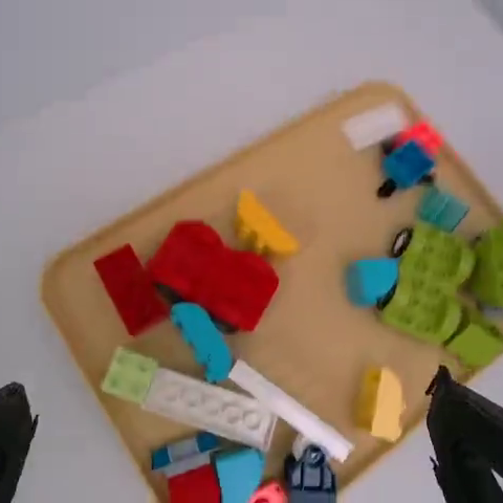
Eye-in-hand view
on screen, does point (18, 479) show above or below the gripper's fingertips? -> Below
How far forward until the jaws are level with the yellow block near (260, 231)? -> 22.6cm
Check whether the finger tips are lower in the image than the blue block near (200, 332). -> Yes
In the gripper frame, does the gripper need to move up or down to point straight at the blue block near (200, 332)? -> Down
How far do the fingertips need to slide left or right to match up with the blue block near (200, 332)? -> 2.1cm left
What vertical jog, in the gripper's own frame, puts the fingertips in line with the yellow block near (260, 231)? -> 5.1cm down
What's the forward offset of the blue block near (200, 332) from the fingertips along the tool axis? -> 16.9cm
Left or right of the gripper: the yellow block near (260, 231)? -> Right
